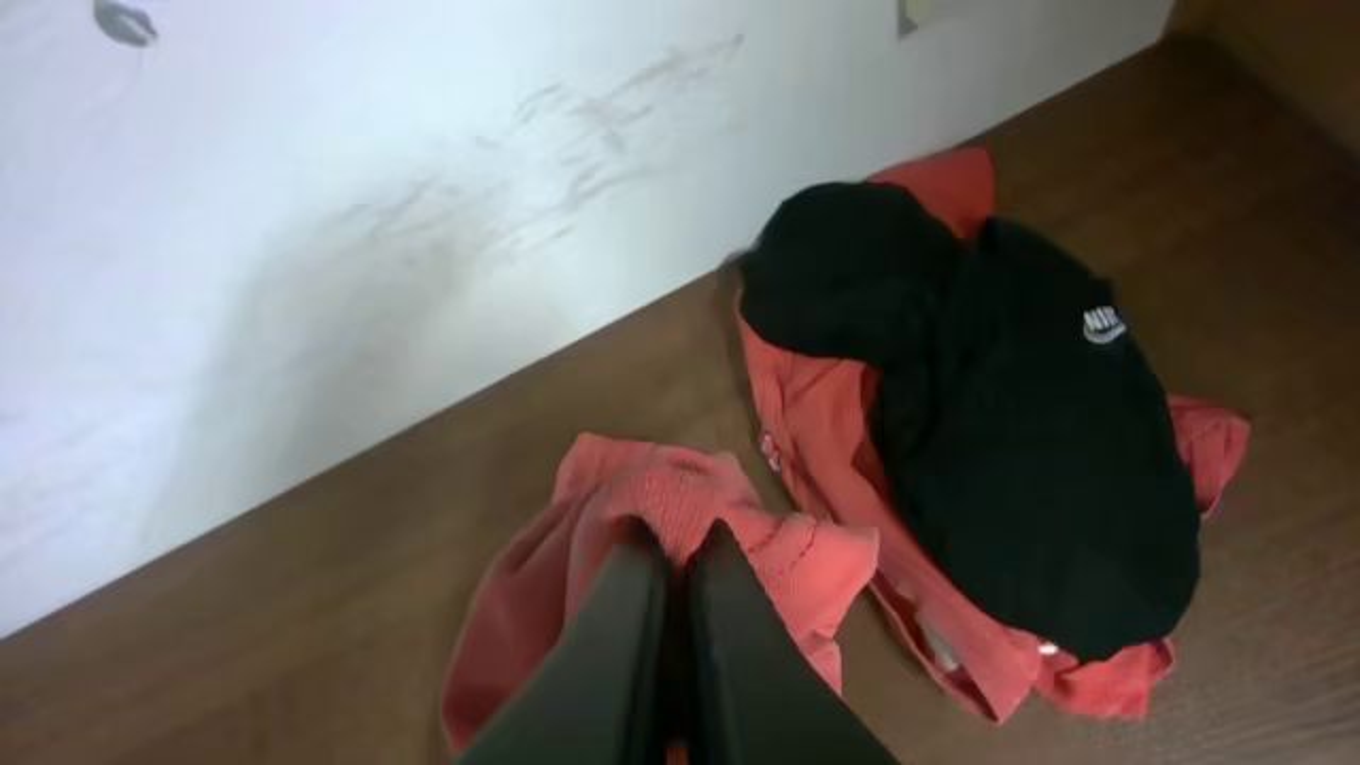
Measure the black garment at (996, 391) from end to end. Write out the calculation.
True size ≈ 33.9 cm
Endpoints: (835, 184), (1177, 622)
Size in pixels = √((1177 - 835)² + (622 - 184)²) = 556 px
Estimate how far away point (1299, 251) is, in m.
0.43
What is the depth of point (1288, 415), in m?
0.40
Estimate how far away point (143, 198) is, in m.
0.33
